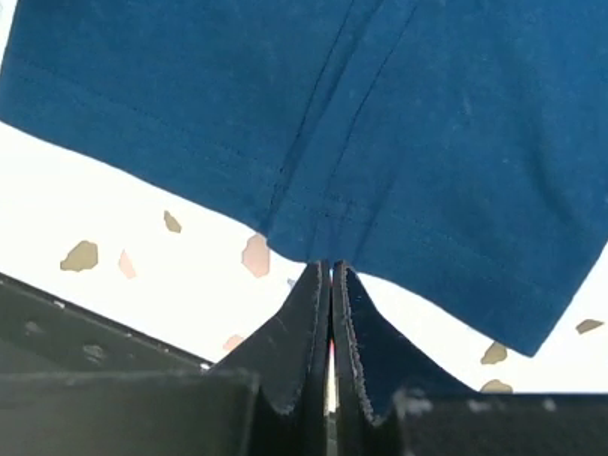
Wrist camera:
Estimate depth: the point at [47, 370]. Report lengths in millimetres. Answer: 265
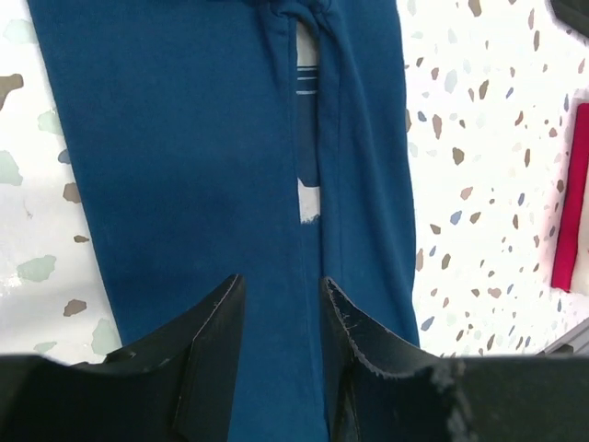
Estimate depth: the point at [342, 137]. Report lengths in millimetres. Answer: 239
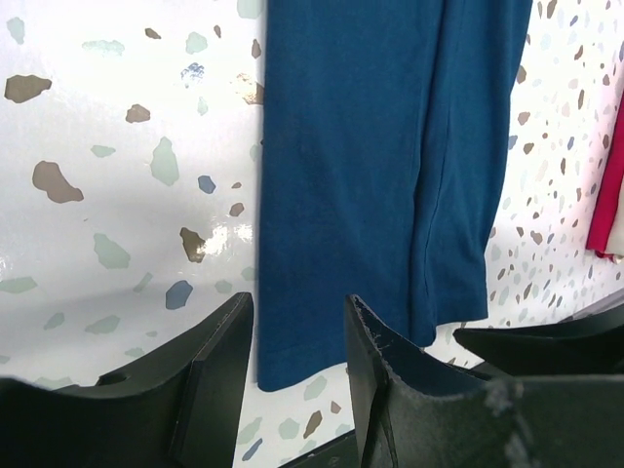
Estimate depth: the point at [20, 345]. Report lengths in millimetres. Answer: 154
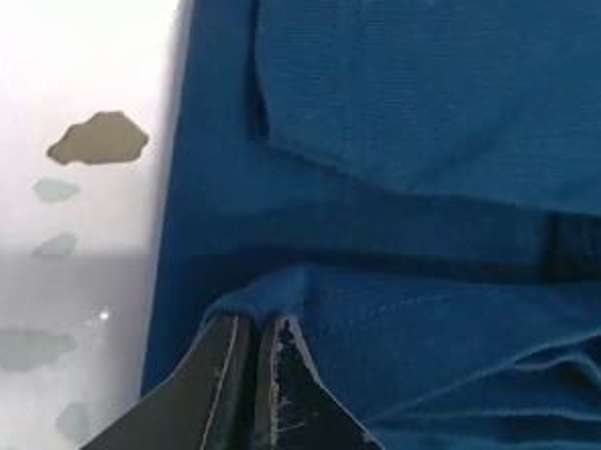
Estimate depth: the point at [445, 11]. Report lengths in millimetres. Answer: 177
